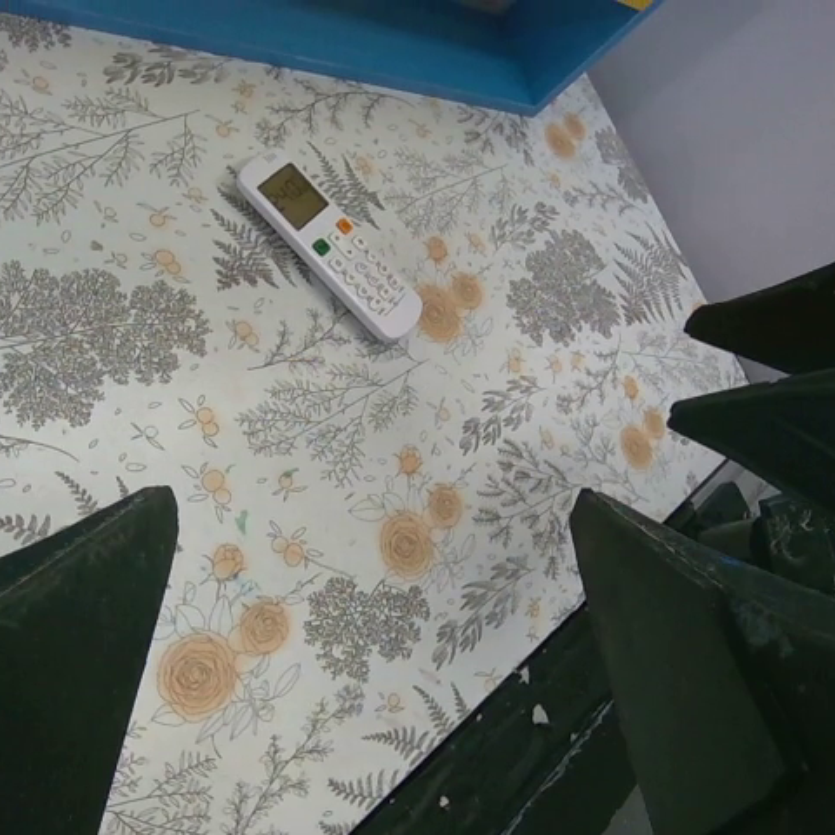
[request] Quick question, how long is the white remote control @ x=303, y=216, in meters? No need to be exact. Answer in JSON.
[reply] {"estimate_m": 0.14}
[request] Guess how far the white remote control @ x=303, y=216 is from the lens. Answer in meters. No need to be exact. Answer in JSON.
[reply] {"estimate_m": 0.43}
